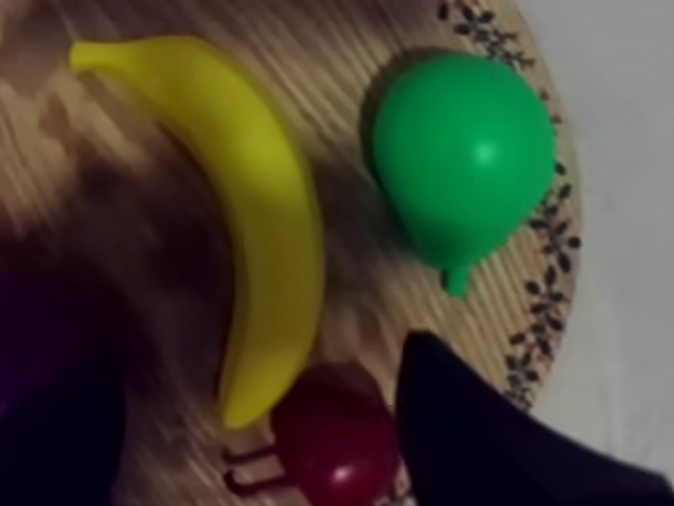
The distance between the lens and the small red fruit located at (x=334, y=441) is 218 millimetres.
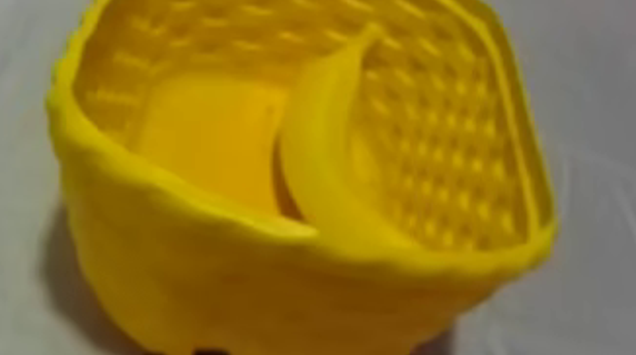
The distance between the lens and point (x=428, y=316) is 242 millimetres.
